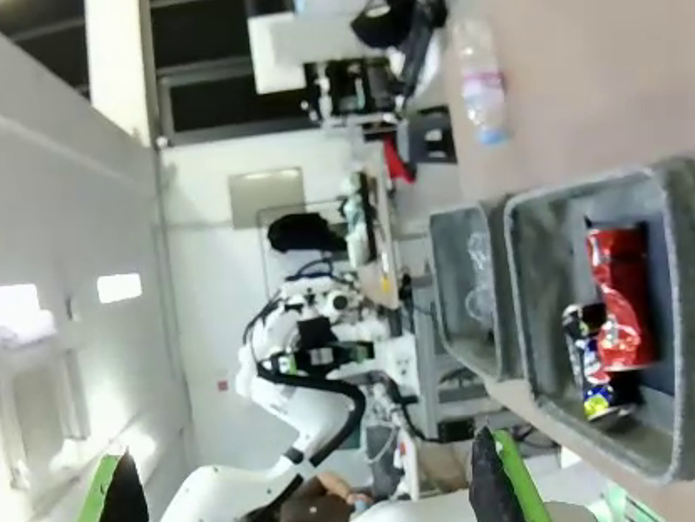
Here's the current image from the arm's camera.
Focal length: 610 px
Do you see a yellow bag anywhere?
No

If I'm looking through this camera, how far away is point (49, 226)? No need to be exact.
3.3 m

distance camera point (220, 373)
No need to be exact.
5.8 m

